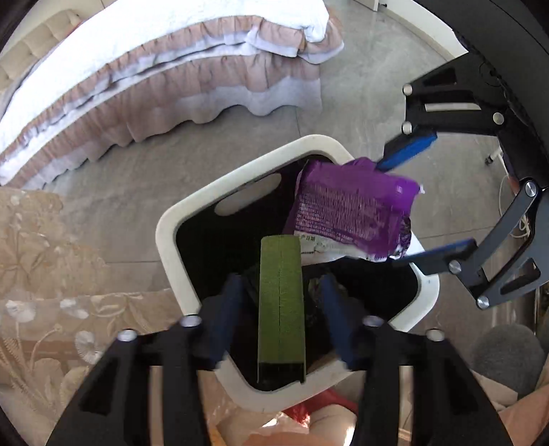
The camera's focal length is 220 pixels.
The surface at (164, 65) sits 38.7cm from the camera.
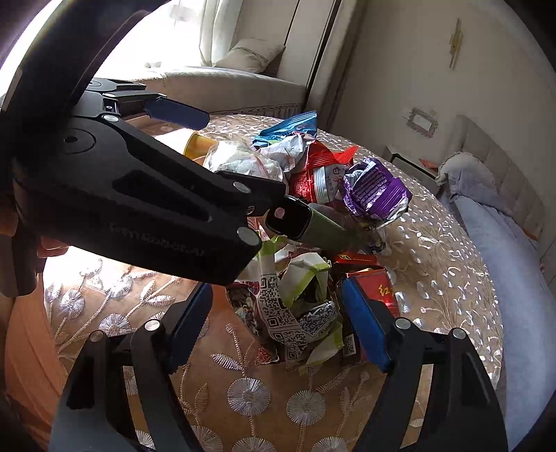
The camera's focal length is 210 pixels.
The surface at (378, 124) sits 151.8cm from the camera.
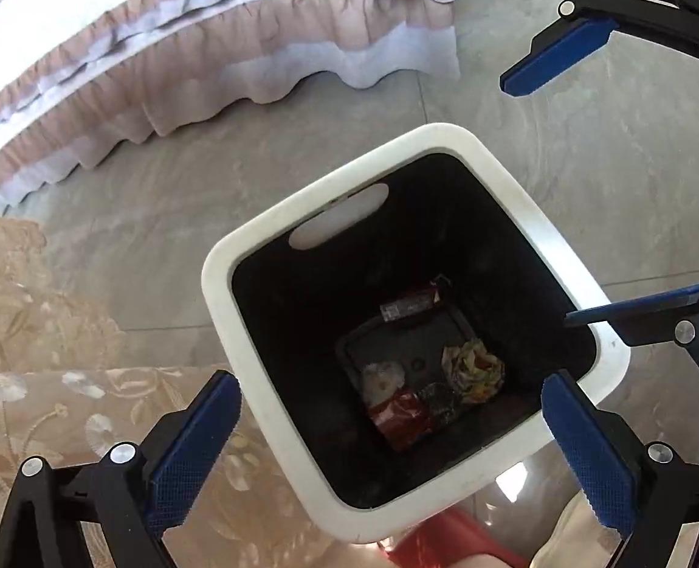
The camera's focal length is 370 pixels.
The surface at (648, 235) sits 44.6cm from the camera.
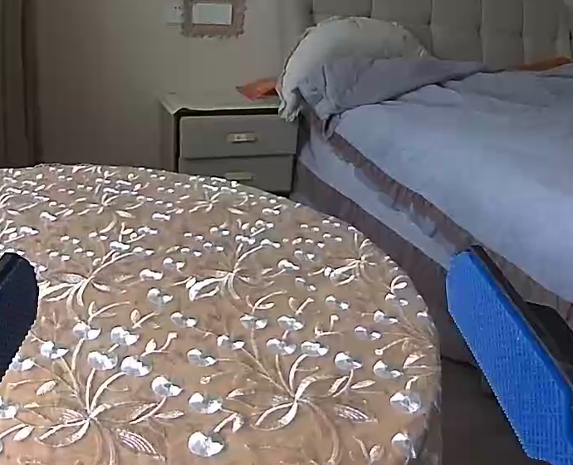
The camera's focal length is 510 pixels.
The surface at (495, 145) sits 125.7cm from the camera.
